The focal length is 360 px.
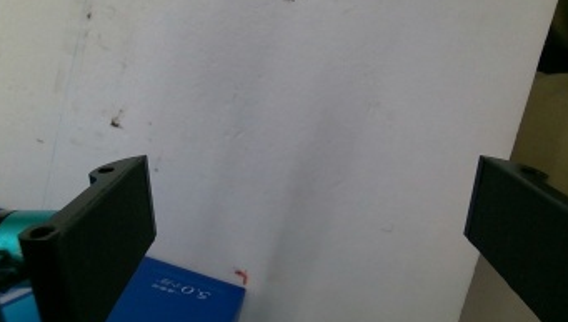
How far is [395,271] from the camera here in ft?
0.785

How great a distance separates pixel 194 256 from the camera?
24.7 centimetres

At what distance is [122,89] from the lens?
245 mm

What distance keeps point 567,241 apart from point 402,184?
0.544 ft

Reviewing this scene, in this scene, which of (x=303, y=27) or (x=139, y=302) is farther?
(x=303, y=27)

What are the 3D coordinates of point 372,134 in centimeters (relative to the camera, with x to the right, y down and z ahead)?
(5.7, -1.7, 23.5)

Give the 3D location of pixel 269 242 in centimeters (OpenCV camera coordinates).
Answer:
(-1.0, 5.5, 24.3)

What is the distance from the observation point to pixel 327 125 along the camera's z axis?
0.237 m

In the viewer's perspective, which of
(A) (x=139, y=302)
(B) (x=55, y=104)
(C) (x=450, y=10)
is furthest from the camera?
(B) (x=55, y=104)

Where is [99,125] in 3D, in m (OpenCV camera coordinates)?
(-0.128, -0.024, 0.247)

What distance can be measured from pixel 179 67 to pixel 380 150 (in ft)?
0.474

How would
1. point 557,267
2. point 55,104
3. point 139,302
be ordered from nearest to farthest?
point 557,267 → point 139,302 → point 55,104

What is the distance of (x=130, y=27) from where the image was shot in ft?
0.797

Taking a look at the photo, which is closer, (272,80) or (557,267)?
(557,267)

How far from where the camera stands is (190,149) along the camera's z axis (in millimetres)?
244

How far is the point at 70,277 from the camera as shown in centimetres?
6.6

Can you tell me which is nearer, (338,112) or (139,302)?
(139,302)

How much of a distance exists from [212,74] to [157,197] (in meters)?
0.092

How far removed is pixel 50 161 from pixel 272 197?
0.159 m

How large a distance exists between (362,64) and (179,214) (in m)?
0.158

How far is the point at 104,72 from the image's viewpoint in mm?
246

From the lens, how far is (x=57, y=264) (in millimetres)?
63

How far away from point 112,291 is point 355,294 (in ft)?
0.630
